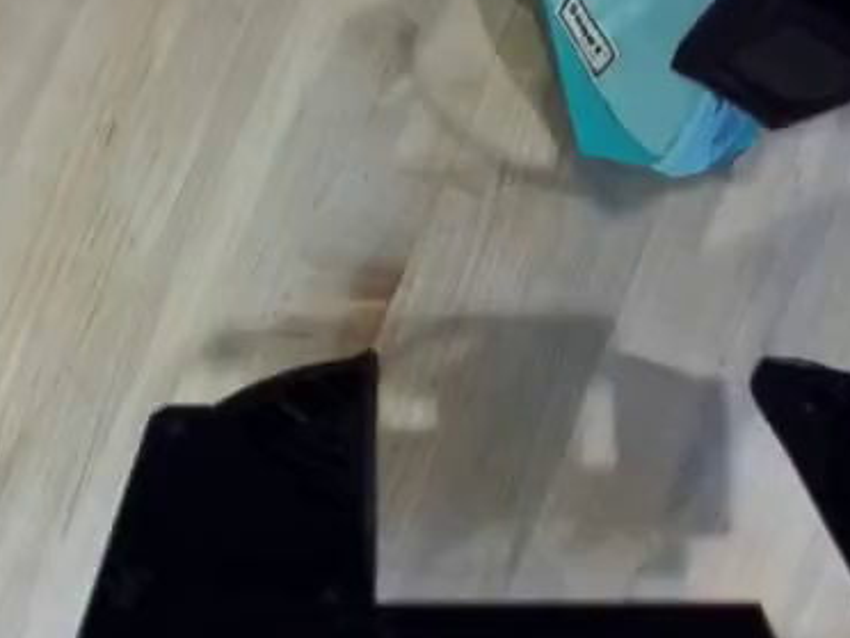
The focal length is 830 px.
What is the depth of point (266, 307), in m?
0.363
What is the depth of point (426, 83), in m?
0.370
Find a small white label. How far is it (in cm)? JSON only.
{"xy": [592, 42], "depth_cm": 32.9}
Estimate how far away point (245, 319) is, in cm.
36.3
